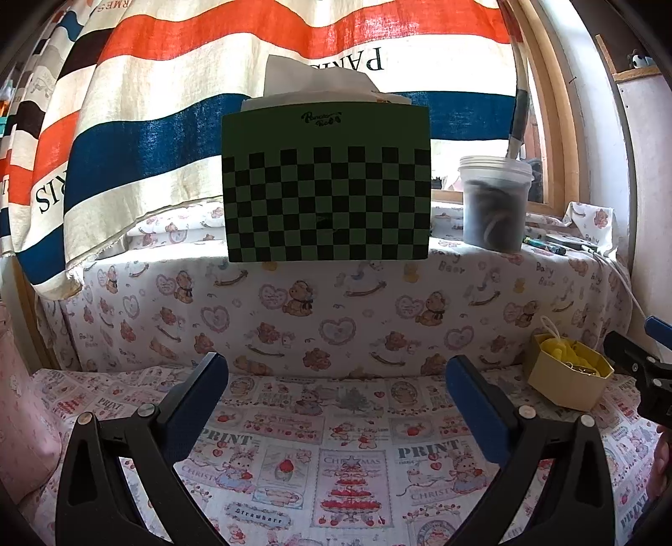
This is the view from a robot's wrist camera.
pixel x=316, y=249–pixel x=232, y=439 distance (cm) = 18.1
pixel x=428, y=348–pixel x=423, y=139 distance (cm) = 20.7
point-to-point distance pixel x=398, y=266–pixel x=438, y=270 (cm) = 4.0
pixel x=398, y=266 distance to camera (cm) = 23.3
sensor-to-pixel x=428, y=348 distance (cm) = 26.0
